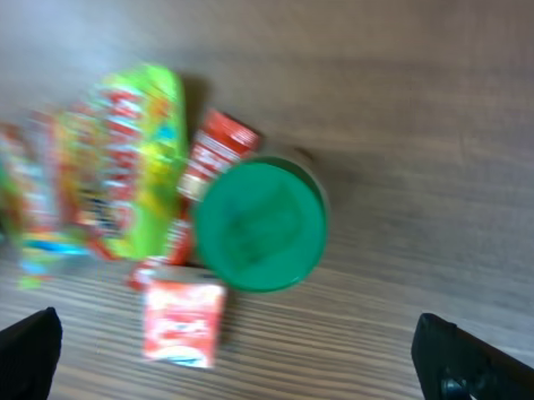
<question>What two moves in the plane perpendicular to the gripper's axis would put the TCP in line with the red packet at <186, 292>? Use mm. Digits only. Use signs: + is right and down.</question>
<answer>-35, 93</answer>
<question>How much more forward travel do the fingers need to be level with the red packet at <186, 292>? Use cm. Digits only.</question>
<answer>12.8</answer>
